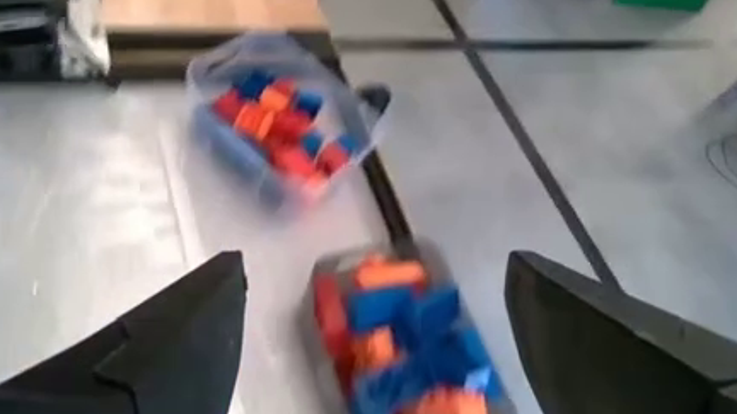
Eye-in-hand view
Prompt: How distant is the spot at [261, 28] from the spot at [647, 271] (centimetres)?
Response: 167.0 centimetres

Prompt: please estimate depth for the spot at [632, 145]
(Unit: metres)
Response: 2.308 metres

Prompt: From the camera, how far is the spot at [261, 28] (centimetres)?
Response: 74.9 centimetres

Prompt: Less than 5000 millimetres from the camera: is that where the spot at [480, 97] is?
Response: yes

